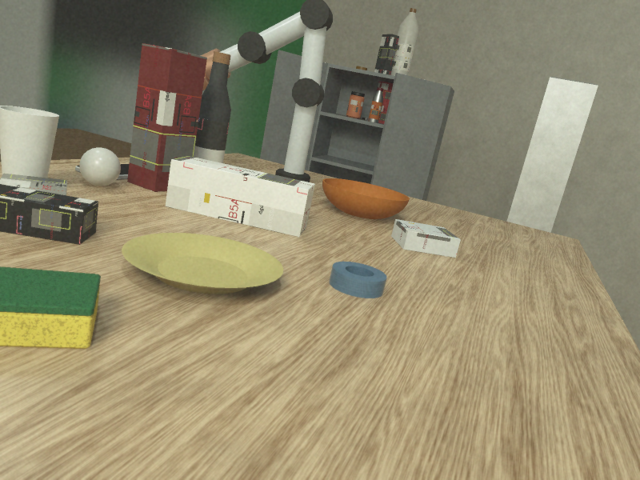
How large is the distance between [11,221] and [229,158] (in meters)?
0.856

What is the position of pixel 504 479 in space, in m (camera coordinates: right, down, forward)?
(0.107, 0.139, 0.306)

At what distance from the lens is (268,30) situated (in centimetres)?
103.3

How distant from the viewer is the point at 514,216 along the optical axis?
188.9cm

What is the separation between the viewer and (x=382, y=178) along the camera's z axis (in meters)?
2.241

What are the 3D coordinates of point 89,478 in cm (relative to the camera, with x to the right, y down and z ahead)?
(-10.7, 11.0, 24.4)

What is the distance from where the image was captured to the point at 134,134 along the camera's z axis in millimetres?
832

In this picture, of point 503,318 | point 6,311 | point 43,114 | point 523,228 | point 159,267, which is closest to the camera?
point 6,311

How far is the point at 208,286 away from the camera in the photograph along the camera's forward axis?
447 mm

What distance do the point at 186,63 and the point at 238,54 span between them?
270mm

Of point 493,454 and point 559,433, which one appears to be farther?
point 559,433

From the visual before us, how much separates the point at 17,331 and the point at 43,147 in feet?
1.345

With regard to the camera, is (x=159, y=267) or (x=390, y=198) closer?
(x=159, y=267)

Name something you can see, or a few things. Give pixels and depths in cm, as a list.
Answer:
- box (239, 195): 73.2 cm
- plate (202, 262): 54.7 cm

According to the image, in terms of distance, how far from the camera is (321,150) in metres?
2.602

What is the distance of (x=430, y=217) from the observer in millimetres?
1104

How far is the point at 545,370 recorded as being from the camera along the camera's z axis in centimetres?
46.5

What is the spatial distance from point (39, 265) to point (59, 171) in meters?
0.417
